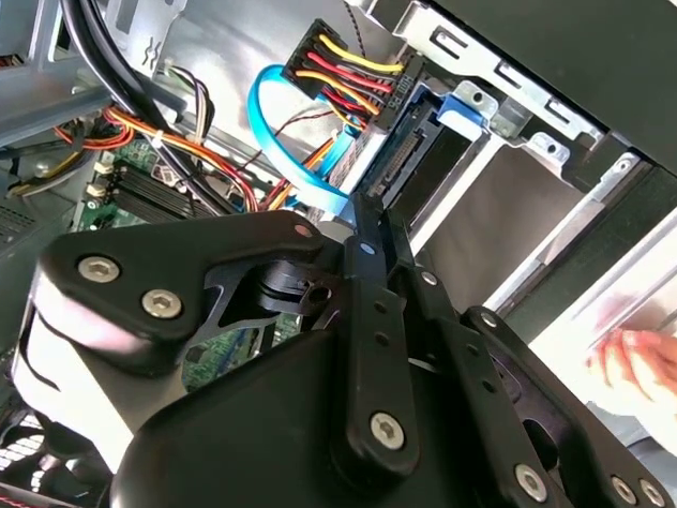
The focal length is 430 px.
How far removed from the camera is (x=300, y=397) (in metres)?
0.07

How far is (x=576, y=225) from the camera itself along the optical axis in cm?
16.4

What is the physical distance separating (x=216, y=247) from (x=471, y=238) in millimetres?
212

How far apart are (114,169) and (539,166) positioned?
28.4cm

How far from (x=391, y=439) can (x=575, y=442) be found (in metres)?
0.05

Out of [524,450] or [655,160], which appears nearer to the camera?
[524,450]

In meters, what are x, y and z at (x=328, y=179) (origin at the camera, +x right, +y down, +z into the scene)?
(-0.006, -0.044, 0.251)

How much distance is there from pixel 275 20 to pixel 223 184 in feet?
0.38

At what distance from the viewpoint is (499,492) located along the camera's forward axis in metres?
0.06

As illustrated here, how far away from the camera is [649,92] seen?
135 millimetres

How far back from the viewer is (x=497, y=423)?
74 mm

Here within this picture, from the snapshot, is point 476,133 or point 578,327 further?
point 578,327

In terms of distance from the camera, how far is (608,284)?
1.217ft

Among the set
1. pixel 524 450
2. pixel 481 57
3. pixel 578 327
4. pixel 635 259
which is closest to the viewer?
pixel 524 450

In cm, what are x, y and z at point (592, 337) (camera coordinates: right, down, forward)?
(24.2, 7.9, 40.0)

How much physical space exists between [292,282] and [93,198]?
0.930 feet

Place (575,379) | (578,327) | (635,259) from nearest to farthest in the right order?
1. (635,259)
2. (578,327)
3. (575,379)

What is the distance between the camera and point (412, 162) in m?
0.17

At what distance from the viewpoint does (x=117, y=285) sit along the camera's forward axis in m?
0.07

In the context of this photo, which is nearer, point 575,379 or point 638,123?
point 638,123

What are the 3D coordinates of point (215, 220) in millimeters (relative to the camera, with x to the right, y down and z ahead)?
(-29, -8, 99)

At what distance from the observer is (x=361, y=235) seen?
0.13m
